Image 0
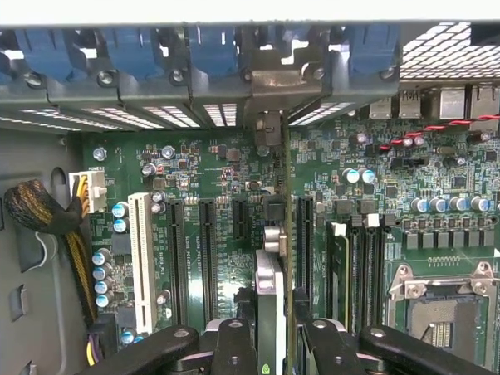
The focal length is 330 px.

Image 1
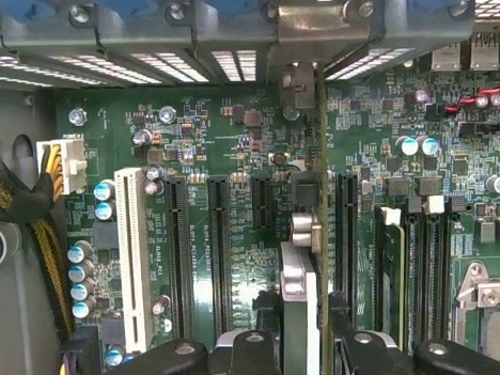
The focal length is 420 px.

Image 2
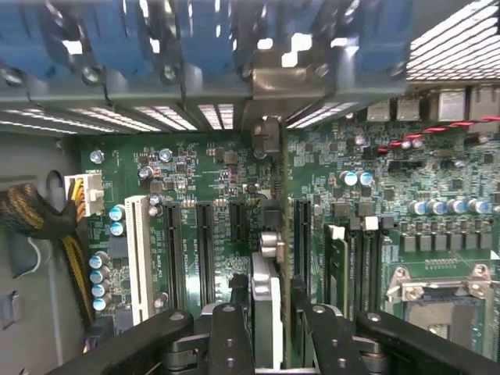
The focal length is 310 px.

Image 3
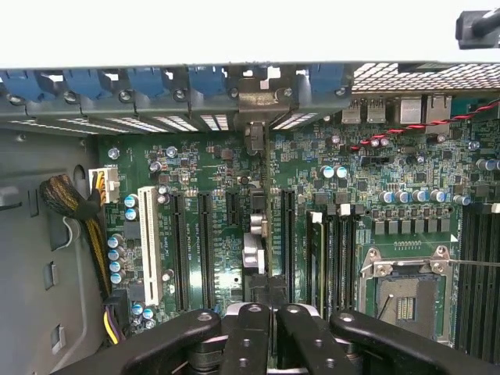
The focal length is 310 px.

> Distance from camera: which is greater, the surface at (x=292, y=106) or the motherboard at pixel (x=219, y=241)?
For the surface at (x=292, y=106) versus the motherboard at pixel (x=219, y=241), the deeper object is the motherboard at pixel (x=219, y=241).
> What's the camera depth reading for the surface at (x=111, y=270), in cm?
From the viewpoint of this photo, the surface at (x=111, y=270) is 23.1 cm away.
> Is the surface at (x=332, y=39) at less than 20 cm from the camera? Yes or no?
yes
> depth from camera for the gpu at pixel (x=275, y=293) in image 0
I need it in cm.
Seen from the camera, the gpu at pixel (x=275, y=293) in image 0 lies at a depth of 13.8 cm.
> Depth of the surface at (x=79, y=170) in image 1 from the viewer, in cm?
The estimated depth of the surface at (x=79, y=170) in image 1 from the camera is 19.6 cm.
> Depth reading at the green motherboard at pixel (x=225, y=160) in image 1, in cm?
Measured from the camera, the green motherboard at pixel (x=225, y=160) in image 1 is 20.5 cm away.
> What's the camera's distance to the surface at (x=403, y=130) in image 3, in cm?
Seen from the camera, the surface at (x=403, y=130) in image 3 lies at a depth of 19.2 cm.
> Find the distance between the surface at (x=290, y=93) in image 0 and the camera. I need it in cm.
The distance from the camera to the surface at (x=290, y=93) in image 0 is 9.7 cm.
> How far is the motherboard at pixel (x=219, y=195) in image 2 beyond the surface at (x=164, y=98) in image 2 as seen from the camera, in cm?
Taking the surface at (x=164, y=98) in image 2 as the reference, the motherboard at pixel (x=219, y=195) in image 2 is farther away by 11.0 cm.
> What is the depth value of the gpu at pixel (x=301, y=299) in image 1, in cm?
Looking through the camera, the gpu at pixel (x=301, y=299) in image 1 is about 14.2 cm away.
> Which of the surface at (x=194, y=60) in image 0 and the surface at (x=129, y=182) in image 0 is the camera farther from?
Between the surface at (x=194, y=60) in image 0 and the surface at (x=129, y=182) in image 0, the one lying at greater depth is the surface at (x=129, y=182) in image 0.
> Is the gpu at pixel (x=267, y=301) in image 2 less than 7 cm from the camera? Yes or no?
no
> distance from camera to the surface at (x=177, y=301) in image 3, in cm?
Relative to the camera, the surface at (x=177, y=301) in image 3 sits at a depth of 23.7 cm.
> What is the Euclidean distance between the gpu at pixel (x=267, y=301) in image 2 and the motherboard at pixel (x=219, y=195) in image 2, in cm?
A straight line from the gpu at pixel (x=267, y=301) in image 2 to the motherboard at pixel (x=219, y=195) in image 2 would be 8.3 cm long.
